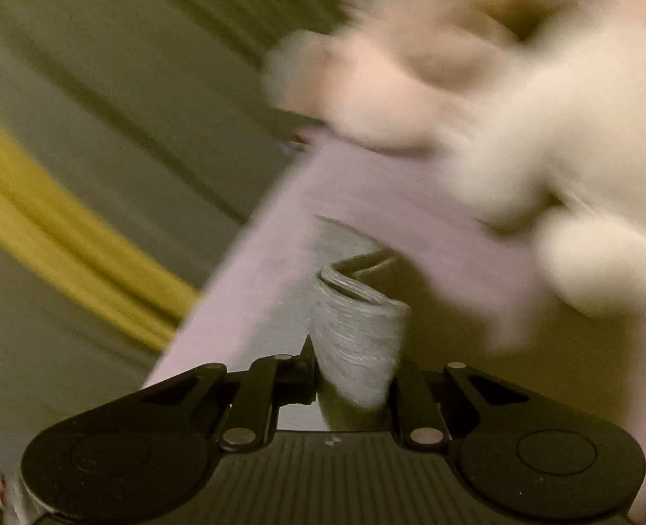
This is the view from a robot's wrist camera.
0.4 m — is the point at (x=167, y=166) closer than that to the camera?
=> Nope
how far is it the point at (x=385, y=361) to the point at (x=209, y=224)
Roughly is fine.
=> 1.10 m
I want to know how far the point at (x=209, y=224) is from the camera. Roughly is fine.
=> 1.08 m
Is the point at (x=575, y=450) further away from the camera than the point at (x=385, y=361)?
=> Nope
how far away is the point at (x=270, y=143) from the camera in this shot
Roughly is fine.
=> 1.11 m
